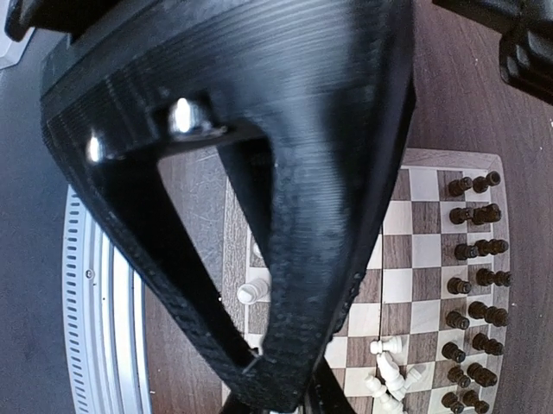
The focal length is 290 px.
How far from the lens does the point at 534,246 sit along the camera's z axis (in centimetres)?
25.2

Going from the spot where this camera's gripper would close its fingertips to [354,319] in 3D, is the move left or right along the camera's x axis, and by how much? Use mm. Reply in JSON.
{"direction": "right", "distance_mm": 63}

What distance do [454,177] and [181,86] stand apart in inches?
11.21

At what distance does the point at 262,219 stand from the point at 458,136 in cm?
29.1

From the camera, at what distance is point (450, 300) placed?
0.232m

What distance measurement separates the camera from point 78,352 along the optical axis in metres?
0.276

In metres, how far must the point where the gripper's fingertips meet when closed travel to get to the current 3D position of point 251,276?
0.165

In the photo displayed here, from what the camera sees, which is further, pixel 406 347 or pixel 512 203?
pixel 512 203

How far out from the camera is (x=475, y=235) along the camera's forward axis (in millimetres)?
240

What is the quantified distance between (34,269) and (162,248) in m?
0.411

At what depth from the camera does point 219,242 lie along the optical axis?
0.286m

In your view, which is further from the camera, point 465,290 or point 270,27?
point 465,290

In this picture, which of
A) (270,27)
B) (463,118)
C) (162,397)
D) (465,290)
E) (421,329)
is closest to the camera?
(270,27)

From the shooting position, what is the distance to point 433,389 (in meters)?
0.217

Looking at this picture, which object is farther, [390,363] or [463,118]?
[463,118]

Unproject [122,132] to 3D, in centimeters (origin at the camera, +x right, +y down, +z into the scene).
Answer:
(-2.3, -1.1, 3.8)

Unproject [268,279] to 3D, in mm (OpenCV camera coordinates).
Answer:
(-11, 65, 252)

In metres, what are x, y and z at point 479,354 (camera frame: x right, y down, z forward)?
(0.197, 0.149, 0.218)

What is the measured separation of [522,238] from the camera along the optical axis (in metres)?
0.255

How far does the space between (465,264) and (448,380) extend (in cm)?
11.7

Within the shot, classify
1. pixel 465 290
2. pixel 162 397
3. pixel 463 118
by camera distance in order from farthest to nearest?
pixel 463 118 > pixel 162 397 > pixel 465 290

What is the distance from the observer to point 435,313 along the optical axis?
0.758ft

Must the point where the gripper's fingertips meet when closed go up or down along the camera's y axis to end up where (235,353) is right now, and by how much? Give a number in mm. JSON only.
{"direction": "up", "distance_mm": 22}

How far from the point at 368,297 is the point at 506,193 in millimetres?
206

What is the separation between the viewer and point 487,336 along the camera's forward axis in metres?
0.221

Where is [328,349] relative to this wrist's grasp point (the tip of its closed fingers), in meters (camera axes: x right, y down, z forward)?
(0.041, 0.073, 0.143)

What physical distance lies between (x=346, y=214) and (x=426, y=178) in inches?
10.17
